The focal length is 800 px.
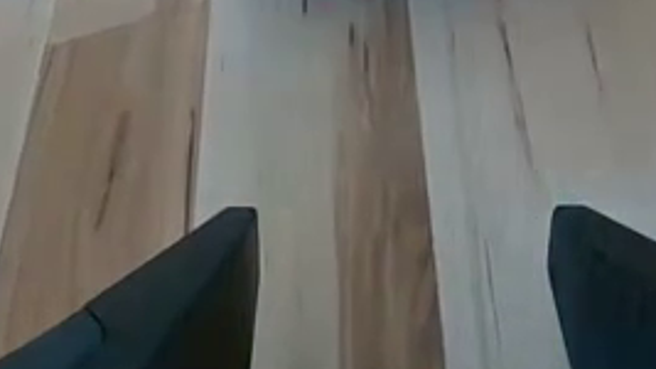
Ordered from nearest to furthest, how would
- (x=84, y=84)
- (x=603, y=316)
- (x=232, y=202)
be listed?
(x=603, y=316) < (x=232, y=202) < (x=84, y=84)

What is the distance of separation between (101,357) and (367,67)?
0.316ft

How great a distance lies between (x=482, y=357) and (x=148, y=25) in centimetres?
10.6

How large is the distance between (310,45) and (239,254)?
0.08m

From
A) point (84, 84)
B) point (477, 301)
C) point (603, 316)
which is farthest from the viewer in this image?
point (84, 84)

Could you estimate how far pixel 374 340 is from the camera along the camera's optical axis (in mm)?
126

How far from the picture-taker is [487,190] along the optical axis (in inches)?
5.14

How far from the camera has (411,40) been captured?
15.0 cm

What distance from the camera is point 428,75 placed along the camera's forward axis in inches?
5.71

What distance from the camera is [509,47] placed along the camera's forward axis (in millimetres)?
142

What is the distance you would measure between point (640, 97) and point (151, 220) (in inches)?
3.55

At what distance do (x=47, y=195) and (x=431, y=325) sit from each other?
86 mm

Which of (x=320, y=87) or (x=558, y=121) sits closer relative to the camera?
(x=558, y=121)

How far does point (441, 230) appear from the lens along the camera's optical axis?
0.428ft

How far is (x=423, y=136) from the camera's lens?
14.0 cm

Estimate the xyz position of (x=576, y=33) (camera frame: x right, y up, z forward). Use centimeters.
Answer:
(4.4, 2.7, 13.8)

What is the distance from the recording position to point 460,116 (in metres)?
0.14

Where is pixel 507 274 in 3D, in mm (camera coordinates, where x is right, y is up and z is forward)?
(28, -13, 123)

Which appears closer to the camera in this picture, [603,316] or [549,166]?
[603,316]

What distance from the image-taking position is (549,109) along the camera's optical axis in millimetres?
133

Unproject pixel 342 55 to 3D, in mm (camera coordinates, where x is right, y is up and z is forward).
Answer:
(3, 25, 154)

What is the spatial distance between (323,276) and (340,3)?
0.06 metres

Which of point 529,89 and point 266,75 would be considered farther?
point 266,75
